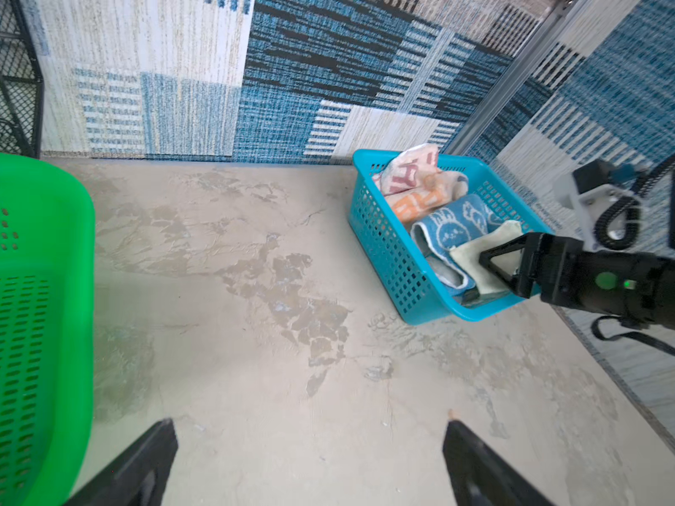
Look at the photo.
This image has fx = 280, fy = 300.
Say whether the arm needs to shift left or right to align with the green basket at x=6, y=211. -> left
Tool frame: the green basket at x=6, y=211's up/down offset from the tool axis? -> up by 0.3 centimetres
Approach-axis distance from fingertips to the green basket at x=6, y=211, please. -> approx. 16.8 centimetres
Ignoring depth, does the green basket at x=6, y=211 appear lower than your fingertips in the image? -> no
